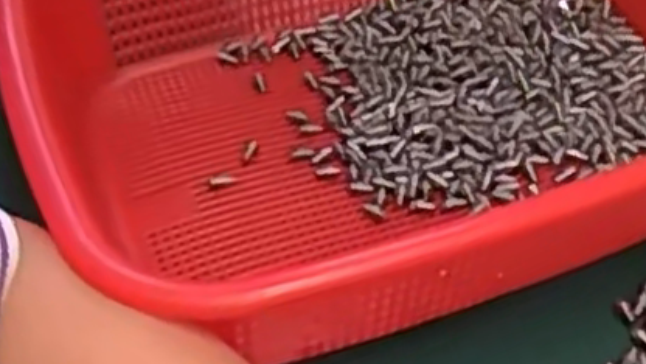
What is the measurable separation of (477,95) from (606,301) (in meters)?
0.112

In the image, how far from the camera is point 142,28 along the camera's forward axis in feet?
1.485

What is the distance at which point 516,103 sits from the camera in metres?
0.422

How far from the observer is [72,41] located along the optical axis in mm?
422

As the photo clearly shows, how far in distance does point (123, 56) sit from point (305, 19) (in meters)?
0.085

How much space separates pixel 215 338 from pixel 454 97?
0.184m

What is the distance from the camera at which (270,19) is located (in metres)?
0.461

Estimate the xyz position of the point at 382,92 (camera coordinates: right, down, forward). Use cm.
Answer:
(2.7, -3.9, 43.0)

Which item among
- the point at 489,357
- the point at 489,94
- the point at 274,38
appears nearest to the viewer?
the point at 489,357

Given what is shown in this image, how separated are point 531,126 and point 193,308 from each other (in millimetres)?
194

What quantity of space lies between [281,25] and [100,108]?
0.095 meters

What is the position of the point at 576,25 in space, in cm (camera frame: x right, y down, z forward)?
(12.0, -7.4, 45.1)

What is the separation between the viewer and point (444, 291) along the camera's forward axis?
325mm

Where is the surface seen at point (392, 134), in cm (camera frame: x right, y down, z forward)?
(3.0, -2.0, 41.5)

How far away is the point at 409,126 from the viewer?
0.417 metres

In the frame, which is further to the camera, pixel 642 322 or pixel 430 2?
pixel 430 2

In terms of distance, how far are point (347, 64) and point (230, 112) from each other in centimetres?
5.9

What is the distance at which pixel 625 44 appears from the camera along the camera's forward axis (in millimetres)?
445

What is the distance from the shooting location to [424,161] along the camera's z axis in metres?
0.401

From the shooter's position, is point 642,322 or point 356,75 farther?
point 356,75

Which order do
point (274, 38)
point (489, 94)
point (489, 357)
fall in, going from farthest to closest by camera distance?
point (274, 38)
point (489, 94)
point (489, 357)

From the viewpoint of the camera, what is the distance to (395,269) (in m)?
0.290

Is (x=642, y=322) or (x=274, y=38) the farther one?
(x=274, y=38)
